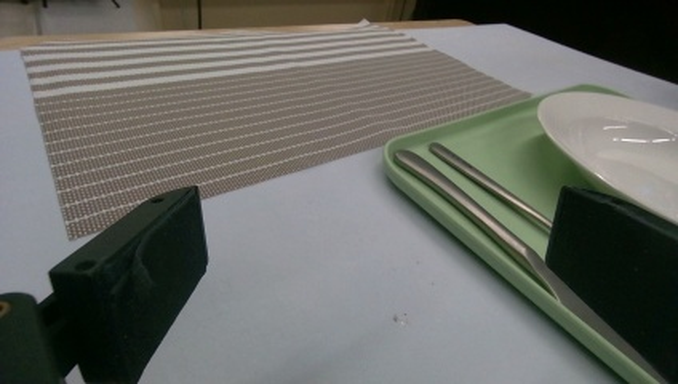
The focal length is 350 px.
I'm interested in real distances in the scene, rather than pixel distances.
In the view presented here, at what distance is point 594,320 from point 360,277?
0.370 feet

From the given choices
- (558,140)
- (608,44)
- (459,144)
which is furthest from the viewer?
(608,44)

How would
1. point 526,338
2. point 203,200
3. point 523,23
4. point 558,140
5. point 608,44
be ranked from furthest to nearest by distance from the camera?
point 523,23
point 608,44
point 558,140
point 203,200
point 526,338

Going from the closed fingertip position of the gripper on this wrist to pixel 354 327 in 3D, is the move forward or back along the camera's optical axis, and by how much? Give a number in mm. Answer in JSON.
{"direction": "forward", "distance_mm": 36}

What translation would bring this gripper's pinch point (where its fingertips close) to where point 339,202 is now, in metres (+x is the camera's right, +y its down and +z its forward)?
(-0.009, 0.000, 0.096)

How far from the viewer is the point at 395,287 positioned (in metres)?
0.17

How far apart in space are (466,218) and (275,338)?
0.431 ft

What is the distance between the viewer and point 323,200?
20.8 cm

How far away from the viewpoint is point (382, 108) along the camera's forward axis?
1.028ft

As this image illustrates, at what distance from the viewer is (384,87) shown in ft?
1.16

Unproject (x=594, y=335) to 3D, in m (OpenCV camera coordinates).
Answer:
(0.112, 0.063, 0.149)

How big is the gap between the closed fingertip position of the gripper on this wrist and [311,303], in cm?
6.5

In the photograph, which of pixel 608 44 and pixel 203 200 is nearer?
pixel 203 200

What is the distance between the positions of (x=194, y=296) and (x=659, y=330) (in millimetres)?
150

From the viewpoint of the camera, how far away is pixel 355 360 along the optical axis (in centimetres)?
13.8

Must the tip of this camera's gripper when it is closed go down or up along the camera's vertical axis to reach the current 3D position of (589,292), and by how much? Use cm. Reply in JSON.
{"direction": "down", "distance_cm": 1.7}

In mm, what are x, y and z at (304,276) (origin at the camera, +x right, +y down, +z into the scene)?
(-16, 40, 165)

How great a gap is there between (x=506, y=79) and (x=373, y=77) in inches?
7.47

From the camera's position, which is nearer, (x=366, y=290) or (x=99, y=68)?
(x=366, y=290)

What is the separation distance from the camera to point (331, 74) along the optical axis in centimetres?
35.6

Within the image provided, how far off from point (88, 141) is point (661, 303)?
26.9 cm

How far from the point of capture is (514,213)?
221 mm

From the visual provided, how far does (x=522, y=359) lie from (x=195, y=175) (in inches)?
7.58

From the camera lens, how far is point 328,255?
0.18 metres

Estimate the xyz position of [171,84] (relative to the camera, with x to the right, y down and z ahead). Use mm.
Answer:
(-139, -90, 289)

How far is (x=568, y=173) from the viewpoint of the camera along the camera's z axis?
0.27 m
